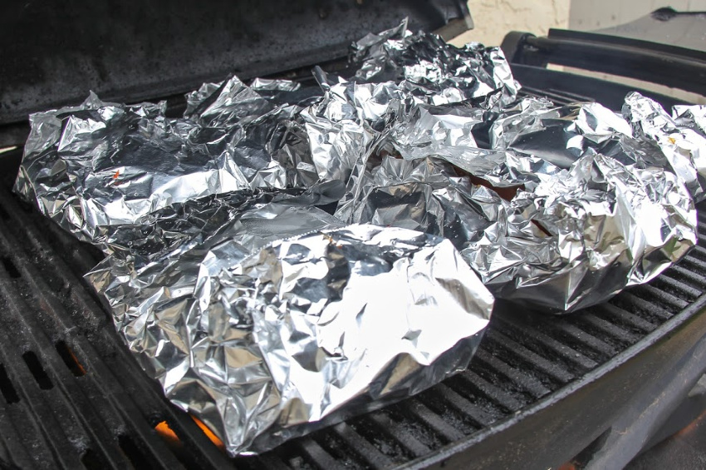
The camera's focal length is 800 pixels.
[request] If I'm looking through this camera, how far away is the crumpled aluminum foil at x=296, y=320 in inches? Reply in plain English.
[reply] Relative to the camera, the crumpled aluminum foil at x=296, y=320 sits at a depth of 18.4 inches.
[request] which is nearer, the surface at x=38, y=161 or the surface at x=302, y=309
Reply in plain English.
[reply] Between the surface at x=38, y=161 and the surface at x=302, y=309, the one more in the foreground is the surface at x=302, y=309.
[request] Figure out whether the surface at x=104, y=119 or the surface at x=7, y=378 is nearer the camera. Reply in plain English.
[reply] Looking at the surface at x=7, y=378 and the surface at x=104, y=119, what sits nearer the lens is the surface at x=7, y=378.
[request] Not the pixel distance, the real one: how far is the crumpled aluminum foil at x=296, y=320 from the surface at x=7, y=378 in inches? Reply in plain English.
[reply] The estimated distance from the surface at x=7, y=378 to the crumpled aluminum foil at x=296, y=320 is 8.6 inches.
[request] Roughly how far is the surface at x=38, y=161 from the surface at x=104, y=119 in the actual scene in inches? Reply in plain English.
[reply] Measured in 3D, the distance from the surface at x=38, y=161 to the surface at x=104, y=119 is 2.9 inches.
